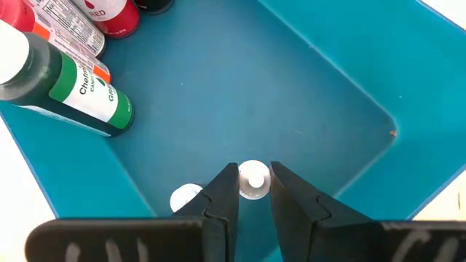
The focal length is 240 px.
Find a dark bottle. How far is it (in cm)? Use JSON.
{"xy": [51, 86], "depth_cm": 11.1}
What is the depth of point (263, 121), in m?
0.167
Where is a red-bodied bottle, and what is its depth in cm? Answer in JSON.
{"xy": [113, 14], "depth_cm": 17.4}
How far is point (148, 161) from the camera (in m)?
0.169
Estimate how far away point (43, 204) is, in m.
0.172
